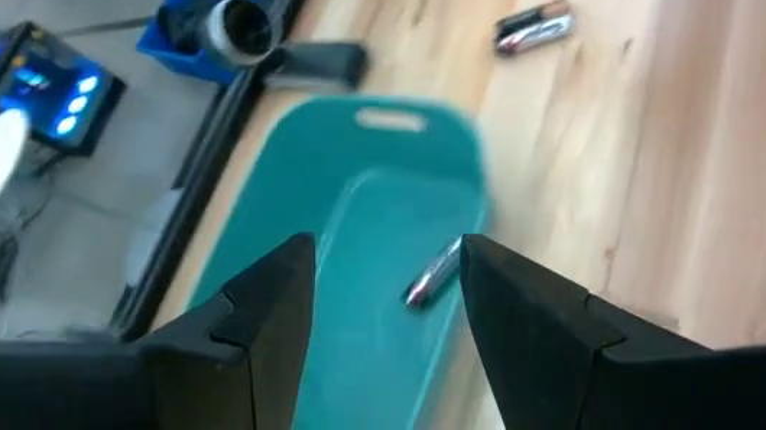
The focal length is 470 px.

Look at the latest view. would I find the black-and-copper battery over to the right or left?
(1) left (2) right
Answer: (2)
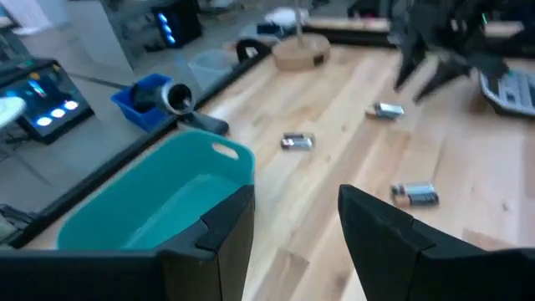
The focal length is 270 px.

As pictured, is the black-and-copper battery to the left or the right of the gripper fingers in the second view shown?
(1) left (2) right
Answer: (2)
